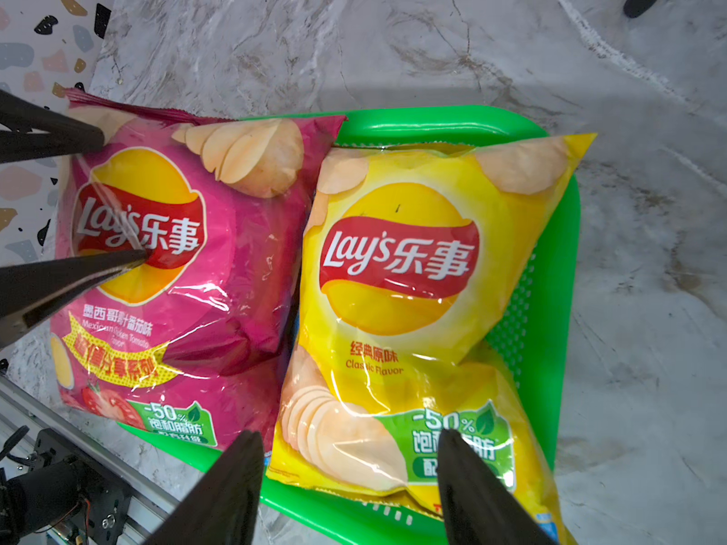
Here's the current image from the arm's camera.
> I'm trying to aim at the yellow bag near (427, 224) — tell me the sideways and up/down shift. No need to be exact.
4 centimeters right; 4 centimeters up.
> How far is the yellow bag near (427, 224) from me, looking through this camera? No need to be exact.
Around 14 centimeters.
